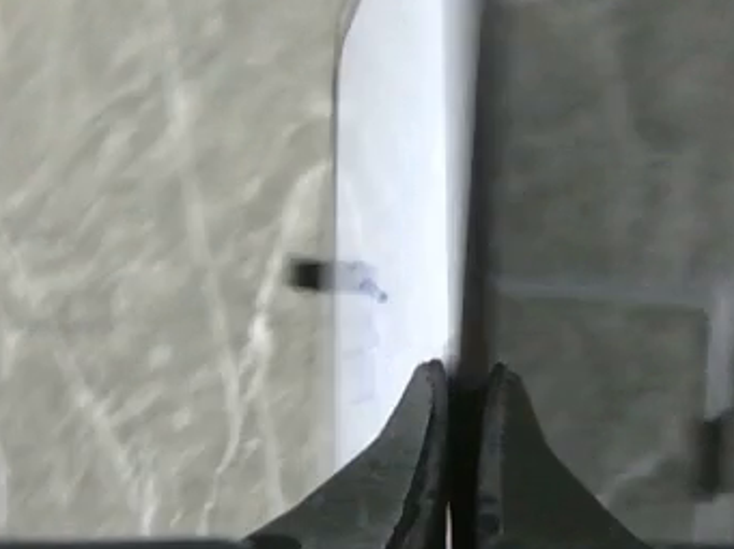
- Please report the distance between the lens and the spot at pixel [730, 207]. Use centimeters. Round it. Tell me briefly.
- About 26 cm from the camera.
- Identify the one closer to the camera: the spot at pixel [220, 268] or the spot at pixel [599, 216]. Tell me briefly.
- Pretty sure it's the spot at pixel [599, 216].
- Is it more than 60 cm from the camera to the spot at pixel [709, 26]? Return a boolean.
- false
- Compute the depth of the spot at pixel [491, 259] in camera coordinates. Use centimeters. Round it. Tell me briefly.
- I'd say 32 cm.
